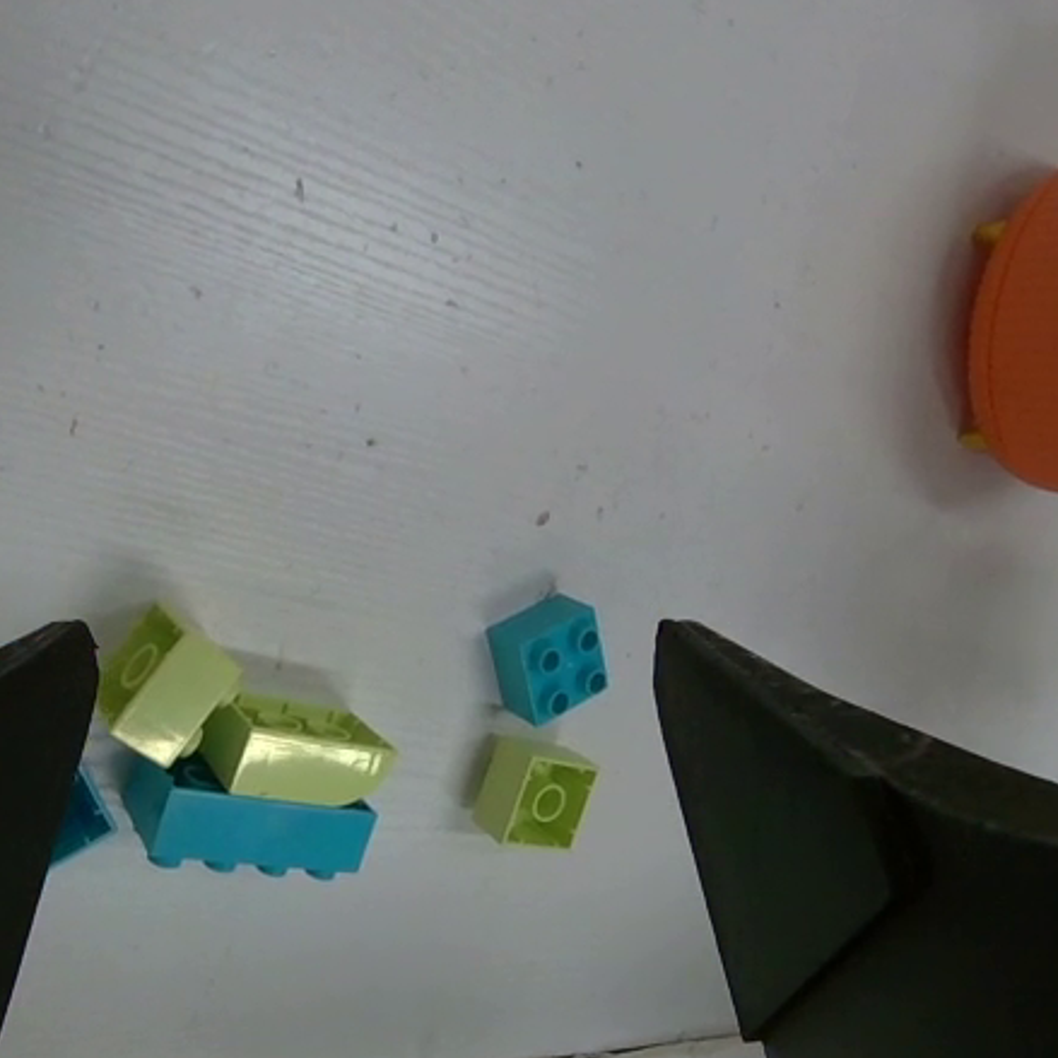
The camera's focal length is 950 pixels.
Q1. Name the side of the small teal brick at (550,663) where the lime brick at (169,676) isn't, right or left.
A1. right

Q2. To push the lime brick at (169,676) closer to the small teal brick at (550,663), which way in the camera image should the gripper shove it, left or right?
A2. right

